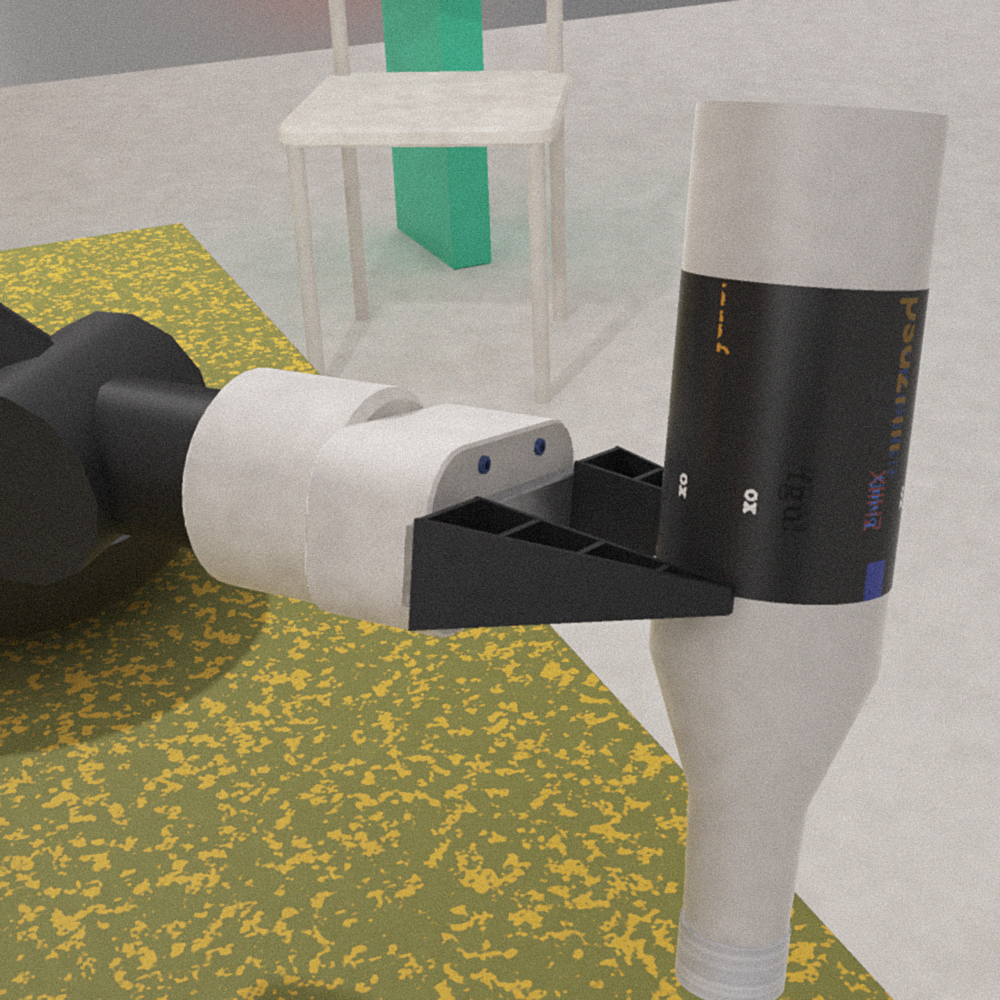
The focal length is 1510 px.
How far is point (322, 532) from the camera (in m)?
0.40
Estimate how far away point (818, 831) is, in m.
1.53
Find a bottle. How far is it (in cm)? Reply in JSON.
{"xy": [785, 486], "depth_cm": 35.3}
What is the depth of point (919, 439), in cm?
233.3
